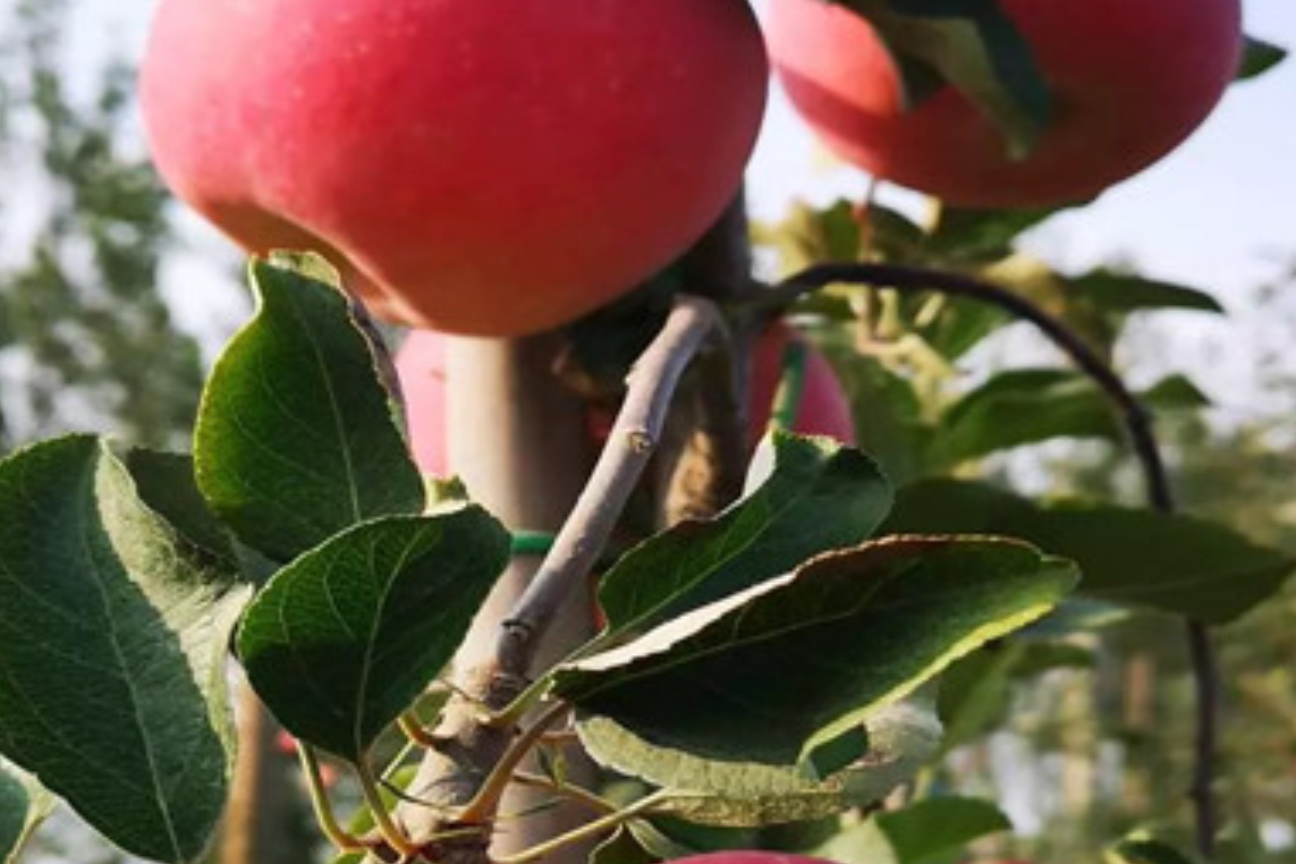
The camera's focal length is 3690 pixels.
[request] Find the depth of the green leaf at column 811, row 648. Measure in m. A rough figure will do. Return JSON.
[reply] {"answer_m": 0.36}
